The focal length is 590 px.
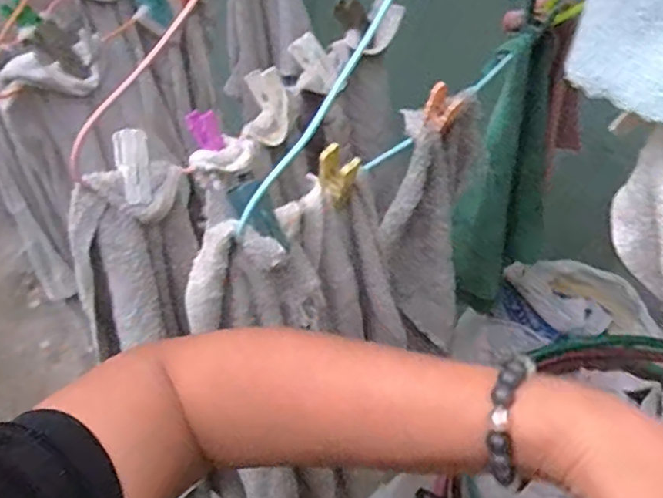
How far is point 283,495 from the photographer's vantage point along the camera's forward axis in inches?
25.43

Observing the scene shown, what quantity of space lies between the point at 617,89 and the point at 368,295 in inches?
12.90

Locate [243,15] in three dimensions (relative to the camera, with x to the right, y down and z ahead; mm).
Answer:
(-114, -303, 757)

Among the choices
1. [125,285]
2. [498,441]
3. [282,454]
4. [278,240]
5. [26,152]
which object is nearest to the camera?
[498,441]

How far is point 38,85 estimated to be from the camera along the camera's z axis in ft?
1.762

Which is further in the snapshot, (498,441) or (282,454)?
(282,454)

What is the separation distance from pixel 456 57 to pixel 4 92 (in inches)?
18.42

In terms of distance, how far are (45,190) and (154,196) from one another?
25.5 cm

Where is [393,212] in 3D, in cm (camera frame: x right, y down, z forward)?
(5.9, -3.5, 56.3)

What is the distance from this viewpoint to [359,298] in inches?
21.79

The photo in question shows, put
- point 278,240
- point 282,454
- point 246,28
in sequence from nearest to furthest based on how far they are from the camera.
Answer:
1. point 282,454
2. point 278,240
3. point 246,28

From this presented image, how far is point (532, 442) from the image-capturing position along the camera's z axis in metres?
0.247

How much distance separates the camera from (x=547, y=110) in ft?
2.132

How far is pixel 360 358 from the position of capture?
0.968ft

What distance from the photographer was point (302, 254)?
0.462 m

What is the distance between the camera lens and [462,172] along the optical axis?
0.625 metres

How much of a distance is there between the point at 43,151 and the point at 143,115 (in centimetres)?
12.1

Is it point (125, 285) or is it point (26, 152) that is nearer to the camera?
point (125, 285)

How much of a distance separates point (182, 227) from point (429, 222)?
0.780 feet

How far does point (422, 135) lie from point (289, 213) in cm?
14.5

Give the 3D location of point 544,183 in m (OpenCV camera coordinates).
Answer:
(0.264, -0.081, 0.729)

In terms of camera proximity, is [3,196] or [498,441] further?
[3,196]

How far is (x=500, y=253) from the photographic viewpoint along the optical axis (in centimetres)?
78.2
